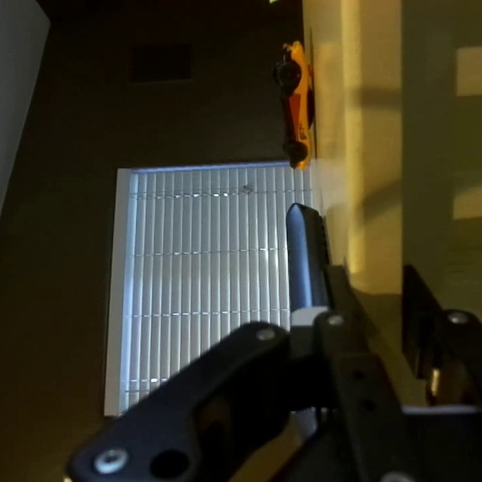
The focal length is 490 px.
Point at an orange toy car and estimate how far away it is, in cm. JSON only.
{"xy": [300, 108], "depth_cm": 28.1}
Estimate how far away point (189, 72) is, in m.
2.46
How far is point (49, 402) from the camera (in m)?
2.05
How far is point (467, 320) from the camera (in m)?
0.13
